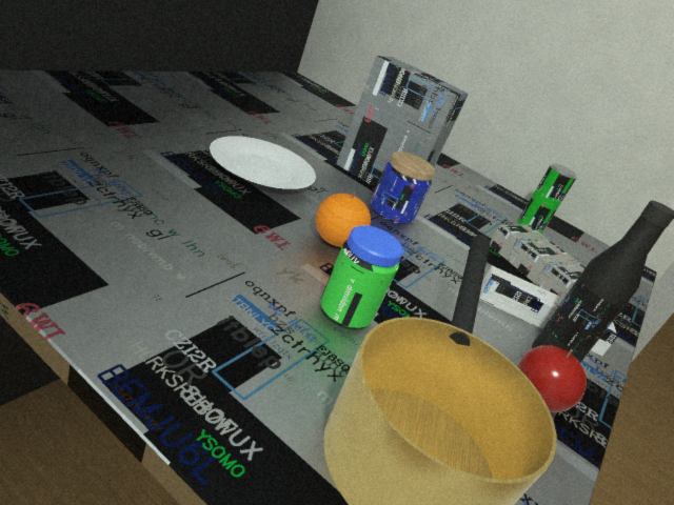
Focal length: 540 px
Operator: From this vantage point, how far off is the can located at (548, 197)?
Robot: 1.012 m
Operator: Give the depth of point (321, 186) relative to the camera.
Robot: 0.908 m
Operator: What is the distance between the camera and the bottle located at (605, 286)?
Robot: 0.621 m
Operator: Quick one: depth of the jar located at (361, 276)?
Robot: 0.571 m
